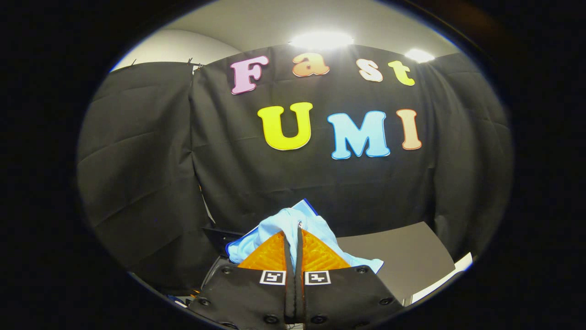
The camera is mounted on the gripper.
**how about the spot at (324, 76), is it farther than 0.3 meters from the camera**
Yep.

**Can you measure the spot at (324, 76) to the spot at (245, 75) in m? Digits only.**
0.488

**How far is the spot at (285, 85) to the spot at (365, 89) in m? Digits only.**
0.472

